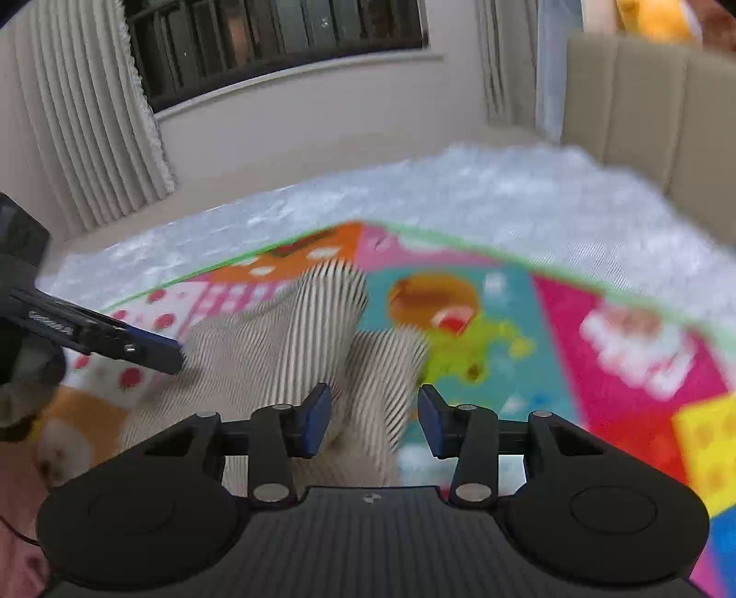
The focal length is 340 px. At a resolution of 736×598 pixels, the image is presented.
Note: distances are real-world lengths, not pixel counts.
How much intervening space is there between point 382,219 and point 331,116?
1.10m

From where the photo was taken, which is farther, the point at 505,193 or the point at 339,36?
the point at 339,36

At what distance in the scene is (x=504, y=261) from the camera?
0.35m

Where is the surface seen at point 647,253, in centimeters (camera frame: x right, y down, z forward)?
(35.8, -7.6, 33.8)

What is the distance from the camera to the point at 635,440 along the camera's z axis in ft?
0.58

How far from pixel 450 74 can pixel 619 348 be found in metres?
1.47

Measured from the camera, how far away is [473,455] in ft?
0.23

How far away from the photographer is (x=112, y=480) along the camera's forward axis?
0.158ft

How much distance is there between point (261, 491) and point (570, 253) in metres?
0.40

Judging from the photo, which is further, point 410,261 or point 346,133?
point 346,133

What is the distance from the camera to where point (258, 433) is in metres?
0.08

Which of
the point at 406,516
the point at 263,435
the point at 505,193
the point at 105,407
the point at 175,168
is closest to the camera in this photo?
the point at 406,516

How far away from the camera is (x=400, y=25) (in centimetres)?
111.5

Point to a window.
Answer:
(275,42)

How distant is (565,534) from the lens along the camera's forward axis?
0.131 ft

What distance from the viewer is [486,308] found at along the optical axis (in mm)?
301

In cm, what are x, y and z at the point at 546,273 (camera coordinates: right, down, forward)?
(18.2, -3.9, 32.8)

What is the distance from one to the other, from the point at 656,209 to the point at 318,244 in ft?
1.81
